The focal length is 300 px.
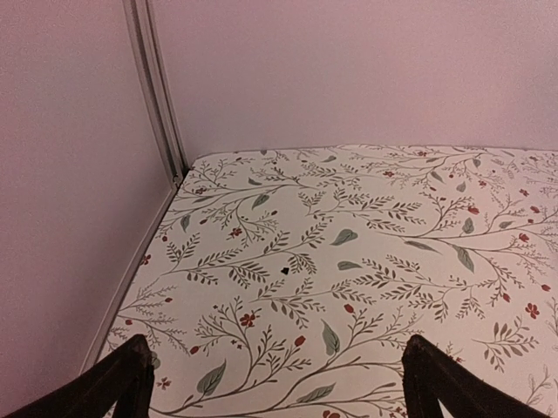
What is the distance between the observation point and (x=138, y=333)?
23.0cm

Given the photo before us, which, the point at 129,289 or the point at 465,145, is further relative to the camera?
the point at 465,145

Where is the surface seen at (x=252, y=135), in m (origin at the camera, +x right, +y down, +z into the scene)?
(-0.039, -0.111, 0.468)

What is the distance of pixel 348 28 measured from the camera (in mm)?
353

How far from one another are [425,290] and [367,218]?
111 mm

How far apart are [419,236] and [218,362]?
0.766 ft

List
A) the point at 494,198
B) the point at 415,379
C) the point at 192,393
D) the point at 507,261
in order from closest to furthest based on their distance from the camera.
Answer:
the point at 415,379 → the point at 192,393 → the point at 507,261 → the point at 494,198

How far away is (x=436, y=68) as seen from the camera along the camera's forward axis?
371 millimetres

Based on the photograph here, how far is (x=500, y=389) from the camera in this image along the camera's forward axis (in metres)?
0.150

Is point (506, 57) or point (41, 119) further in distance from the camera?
point (506, 57)

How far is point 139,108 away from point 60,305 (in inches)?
11.12

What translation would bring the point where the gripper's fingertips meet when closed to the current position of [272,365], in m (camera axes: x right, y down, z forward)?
(-0.003, 0.068, 0.109)

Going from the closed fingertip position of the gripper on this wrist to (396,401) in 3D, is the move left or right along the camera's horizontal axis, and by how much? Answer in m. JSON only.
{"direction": "right", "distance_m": 0.083}

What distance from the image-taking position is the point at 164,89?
41.6 centimetres

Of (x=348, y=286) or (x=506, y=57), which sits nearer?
(x=348, y=286)

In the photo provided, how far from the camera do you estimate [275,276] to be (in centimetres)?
27.2

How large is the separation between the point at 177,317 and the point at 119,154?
0.217 m

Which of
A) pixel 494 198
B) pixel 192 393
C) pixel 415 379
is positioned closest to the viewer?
pixel 415 379

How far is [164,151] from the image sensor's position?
444mm

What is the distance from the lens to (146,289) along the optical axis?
27.0 cm

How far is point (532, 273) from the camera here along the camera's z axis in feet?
0.737

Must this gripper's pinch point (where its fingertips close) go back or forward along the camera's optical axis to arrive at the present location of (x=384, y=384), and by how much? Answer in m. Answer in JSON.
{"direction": "forward", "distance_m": 0.085}

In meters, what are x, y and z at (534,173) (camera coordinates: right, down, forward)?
(0.423, -0.050, 0.359)

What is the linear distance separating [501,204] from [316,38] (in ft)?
1.103

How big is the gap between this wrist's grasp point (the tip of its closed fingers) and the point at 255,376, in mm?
128

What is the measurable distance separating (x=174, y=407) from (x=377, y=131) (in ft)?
1.466

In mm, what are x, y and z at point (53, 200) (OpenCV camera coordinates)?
(-204, -3, 220)
